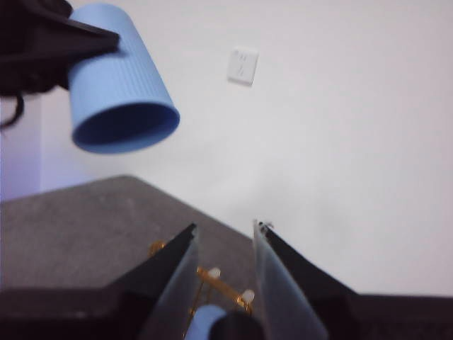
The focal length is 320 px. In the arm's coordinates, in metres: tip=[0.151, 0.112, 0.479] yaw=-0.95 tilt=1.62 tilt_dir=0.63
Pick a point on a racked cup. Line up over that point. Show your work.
Racked cup: pixel (202, 321)
Where the gripper would land: below the picture
Offset right in the picture ≈ 0.037 m
Offset up in the picture ≈ 0.272 m
Picture right, in the arm's axes = (cos(yaw), sin(yaw)) = (cos(-0.95), sin(-0.95)) = (0.582, -0.813)
Picture up, in the arm's axes = (-sin(yaw), cos(yaw)) = (0.813, 0.582)
Move = offset right × picture right + offset up × picture up = 0.037 × (0.582, -0.813) + 0.272 × (0.813, 0.582) = (0.243, 0.128) m
Target = tip + move = (0.151, 0.112) + (0.243, 0.128) = (0.394, 0.240) m
Length of the move = √(0.243² + 0.128²) = 0.275 m
Lined up to begin with (within 0.02 m)? 0.275 ≥ 0.02, so no
